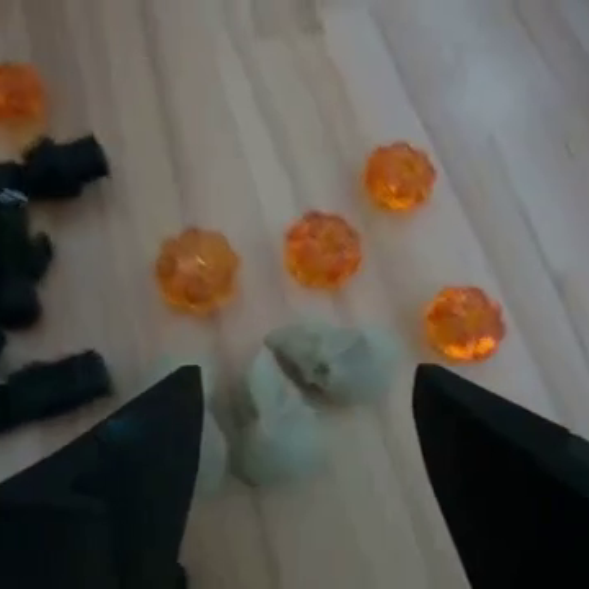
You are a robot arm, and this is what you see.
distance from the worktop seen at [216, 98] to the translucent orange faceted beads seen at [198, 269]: 0.070 metres
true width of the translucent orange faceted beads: 0.022 metres
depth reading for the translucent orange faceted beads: 0.146 metres
